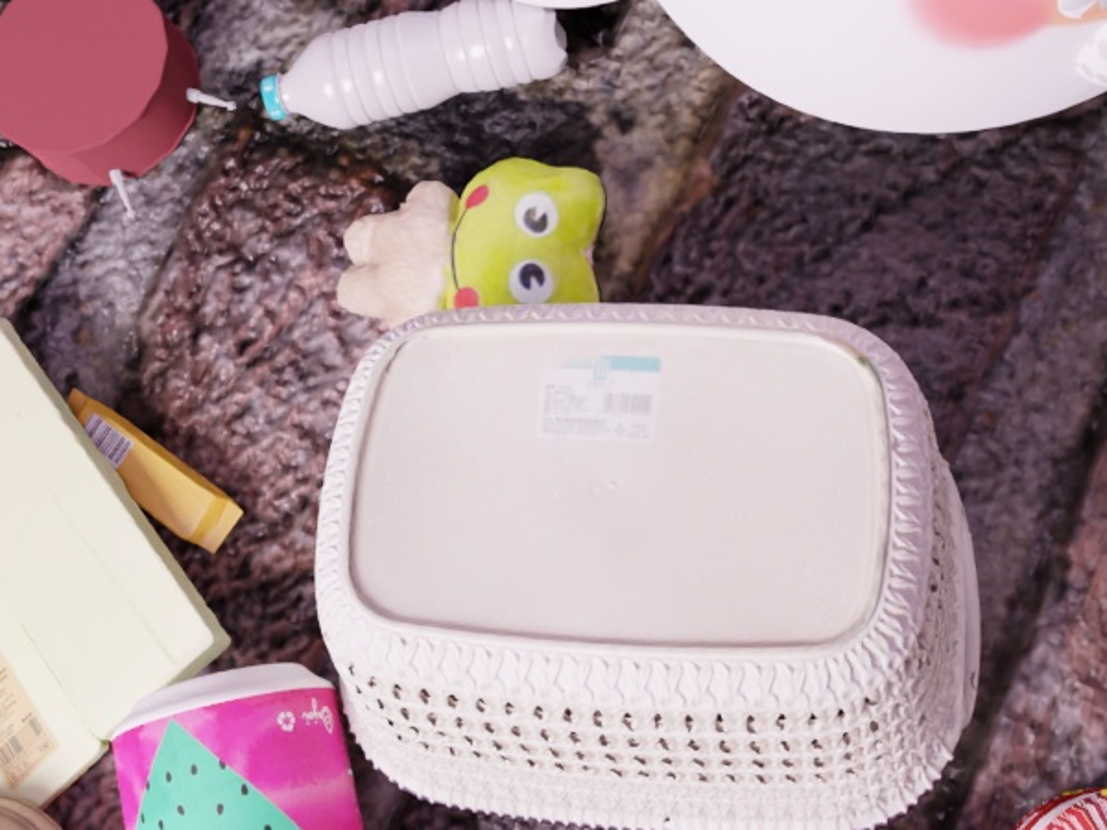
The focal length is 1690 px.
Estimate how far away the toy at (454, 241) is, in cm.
72.2
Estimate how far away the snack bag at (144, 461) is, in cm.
73.7
